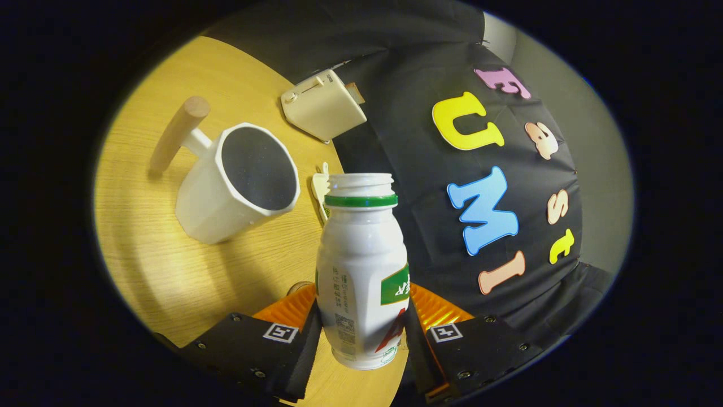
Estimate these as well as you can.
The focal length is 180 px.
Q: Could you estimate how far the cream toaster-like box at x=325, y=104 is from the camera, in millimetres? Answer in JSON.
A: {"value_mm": 322}
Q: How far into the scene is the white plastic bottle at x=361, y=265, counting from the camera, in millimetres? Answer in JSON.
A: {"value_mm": 81}
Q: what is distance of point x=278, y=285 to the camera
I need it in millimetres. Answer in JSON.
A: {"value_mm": 179}
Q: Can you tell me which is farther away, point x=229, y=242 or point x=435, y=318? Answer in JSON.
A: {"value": "point x=229, y=242"}
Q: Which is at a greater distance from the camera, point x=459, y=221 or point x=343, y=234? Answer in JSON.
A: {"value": "point x=459, y=221"}
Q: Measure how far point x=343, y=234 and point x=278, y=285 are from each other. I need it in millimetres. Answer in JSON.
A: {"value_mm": 155}
